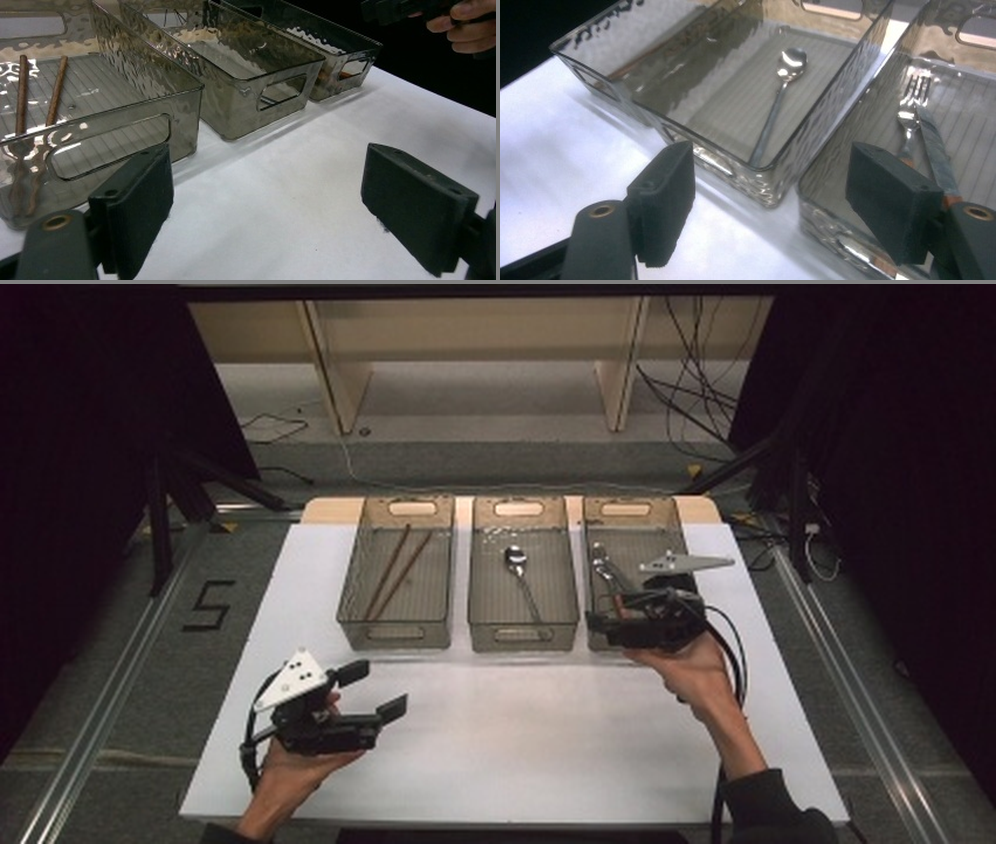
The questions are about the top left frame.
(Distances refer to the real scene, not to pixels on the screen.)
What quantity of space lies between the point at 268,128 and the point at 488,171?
0.969 ft

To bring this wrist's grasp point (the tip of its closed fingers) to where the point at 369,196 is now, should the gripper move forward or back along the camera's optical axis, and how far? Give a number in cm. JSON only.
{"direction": "back", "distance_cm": 1.8}

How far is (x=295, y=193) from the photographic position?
24.0 cm

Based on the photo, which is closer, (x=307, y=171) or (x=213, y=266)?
(x=213, y=266)

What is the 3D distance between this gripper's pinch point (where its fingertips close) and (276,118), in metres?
0.212

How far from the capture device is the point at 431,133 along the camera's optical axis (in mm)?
380

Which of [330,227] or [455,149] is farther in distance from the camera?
[455,149]

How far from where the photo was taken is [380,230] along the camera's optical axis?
22.4 cm

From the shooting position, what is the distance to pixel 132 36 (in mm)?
276

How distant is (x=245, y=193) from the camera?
0.748 feet

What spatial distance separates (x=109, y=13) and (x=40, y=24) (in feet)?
0.322

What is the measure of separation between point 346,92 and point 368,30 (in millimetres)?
330

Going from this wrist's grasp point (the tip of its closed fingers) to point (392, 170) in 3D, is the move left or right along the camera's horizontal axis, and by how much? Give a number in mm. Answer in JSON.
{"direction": "right", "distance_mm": 37}

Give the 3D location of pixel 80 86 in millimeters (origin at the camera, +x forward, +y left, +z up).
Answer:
(304, 202, 65)

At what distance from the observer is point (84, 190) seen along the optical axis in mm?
183

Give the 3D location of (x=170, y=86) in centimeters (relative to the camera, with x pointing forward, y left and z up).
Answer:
(25.2, 7.6, 5.3)

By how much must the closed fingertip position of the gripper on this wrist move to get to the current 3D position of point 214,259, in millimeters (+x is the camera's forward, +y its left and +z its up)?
(66, 33, -79)

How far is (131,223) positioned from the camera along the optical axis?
6.6cm

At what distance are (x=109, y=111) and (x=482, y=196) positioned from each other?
1.270ft

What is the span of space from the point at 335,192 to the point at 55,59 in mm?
393

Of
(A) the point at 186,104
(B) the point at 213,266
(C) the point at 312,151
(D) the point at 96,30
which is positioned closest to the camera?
(B) the point at 213,266

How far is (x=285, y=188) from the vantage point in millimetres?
242

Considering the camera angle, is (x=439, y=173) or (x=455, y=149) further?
(x=455, y=149)

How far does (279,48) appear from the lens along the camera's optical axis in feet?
1.199

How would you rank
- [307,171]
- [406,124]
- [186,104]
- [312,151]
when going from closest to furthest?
[186,104], [307,171], [312,151], [406,124]

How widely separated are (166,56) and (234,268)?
0.192m

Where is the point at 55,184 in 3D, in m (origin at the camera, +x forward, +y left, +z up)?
(0.164, 0.125, -0.030)
